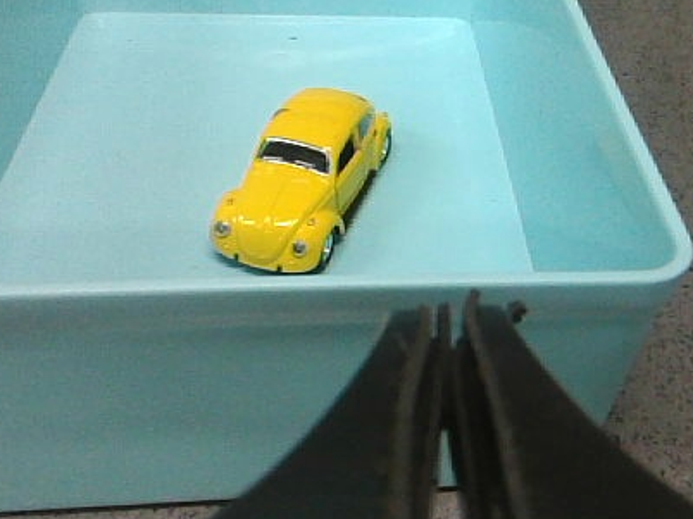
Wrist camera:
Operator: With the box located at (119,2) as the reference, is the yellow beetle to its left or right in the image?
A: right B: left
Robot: A: right
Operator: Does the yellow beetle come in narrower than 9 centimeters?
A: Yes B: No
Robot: A: Yes
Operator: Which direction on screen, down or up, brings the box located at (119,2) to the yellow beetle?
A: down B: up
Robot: A: down
